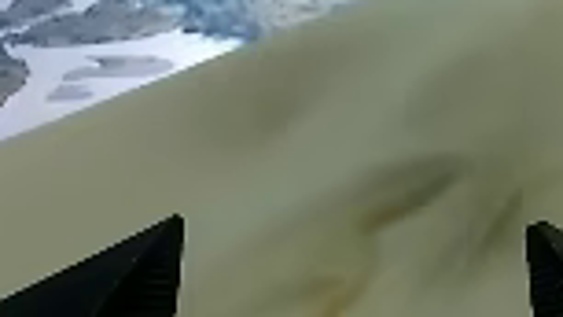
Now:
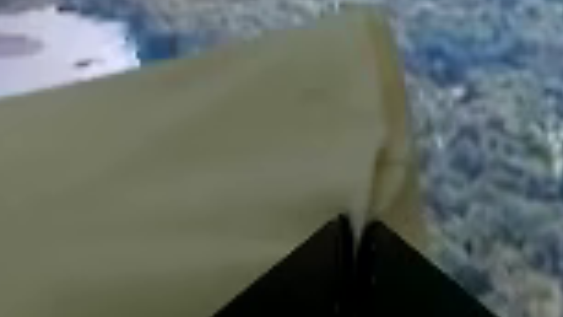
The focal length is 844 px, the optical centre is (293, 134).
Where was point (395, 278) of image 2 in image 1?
on the gripper
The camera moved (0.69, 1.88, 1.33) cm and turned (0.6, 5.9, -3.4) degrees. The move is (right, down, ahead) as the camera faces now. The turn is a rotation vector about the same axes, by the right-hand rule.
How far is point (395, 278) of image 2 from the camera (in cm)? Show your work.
Same point in image 1: it moves with the camera, so can't triangulate
Depth ≈ 14.1 cm
